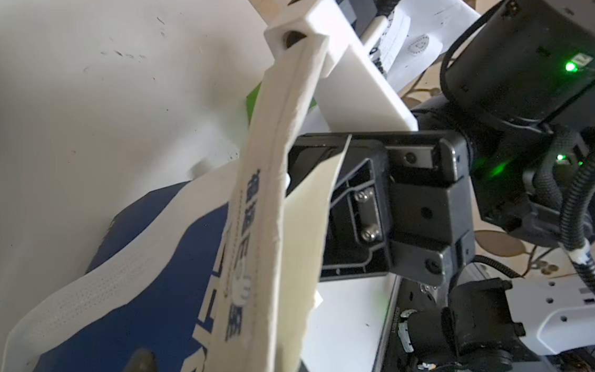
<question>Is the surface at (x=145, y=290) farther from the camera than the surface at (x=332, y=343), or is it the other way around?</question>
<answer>surface at (x=332, y=343)</answer>
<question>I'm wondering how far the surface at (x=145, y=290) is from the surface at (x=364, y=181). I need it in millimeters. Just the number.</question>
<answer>120</answer>
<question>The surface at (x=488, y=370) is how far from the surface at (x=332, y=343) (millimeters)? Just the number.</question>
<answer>181</answer>
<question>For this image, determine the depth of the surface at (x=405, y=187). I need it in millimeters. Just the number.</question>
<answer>203</answer>
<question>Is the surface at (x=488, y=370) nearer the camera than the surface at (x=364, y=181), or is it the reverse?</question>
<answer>surface at (x=364, y=181)</answer>
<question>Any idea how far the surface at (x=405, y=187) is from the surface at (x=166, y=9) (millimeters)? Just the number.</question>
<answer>426</answer>
